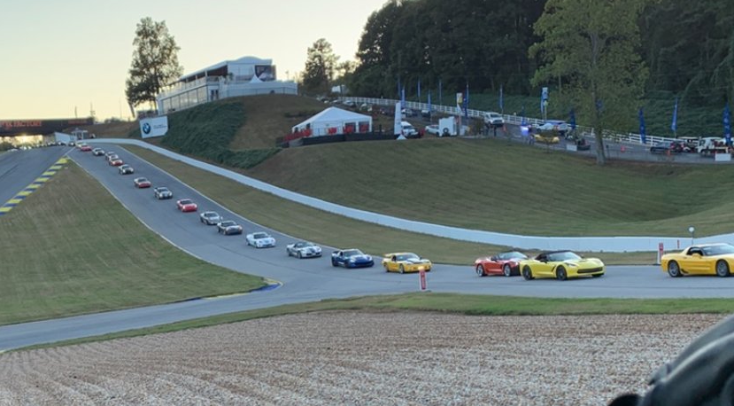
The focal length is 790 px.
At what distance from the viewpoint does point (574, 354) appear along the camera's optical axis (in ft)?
40.6

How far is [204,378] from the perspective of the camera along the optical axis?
46.0 feet

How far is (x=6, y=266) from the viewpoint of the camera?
50.8 metres

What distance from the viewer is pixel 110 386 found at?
566 inches

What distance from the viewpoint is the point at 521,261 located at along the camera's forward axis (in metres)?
33.8

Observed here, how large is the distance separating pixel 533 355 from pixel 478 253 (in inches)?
1254

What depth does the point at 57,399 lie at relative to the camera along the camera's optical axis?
1381cm

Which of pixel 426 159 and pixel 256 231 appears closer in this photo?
pixel 256 231

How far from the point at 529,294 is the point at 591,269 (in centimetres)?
515

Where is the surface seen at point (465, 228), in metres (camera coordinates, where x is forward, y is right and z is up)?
(51.37, 6.39, -1.64)

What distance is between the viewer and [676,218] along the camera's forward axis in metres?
49.2

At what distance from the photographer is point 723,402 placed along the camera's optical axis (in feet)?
7.06

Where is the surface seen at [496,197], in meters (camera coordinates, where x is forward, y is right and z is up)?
(62.46, 10.21, 0.45)

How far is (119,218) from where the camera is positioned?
219ft

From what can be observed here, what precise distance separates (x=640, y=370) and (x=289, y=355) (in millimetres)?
7393

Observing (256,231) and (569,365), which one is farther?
(256,231)

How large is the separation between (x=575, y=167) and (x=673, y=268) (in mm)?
45713

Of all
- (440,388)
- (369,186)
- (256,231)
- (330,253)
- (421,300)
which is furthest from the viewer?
(369,186)

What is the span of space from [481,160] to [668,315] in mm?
61749

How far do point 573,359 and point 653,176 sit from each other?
59753mm

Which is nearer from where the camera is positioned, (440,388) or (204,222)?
(440,388)

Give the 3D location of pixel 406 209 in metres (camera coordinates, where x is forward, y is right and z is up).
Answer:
(61.34, 3.09, -0.52)

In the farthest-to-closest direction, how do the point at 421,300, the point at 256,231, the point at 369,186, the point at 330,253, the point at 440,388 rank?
the point at 369,186 → the point at 256,231 → the point at 330,253 → the point at 421,300 → the point at 440,388
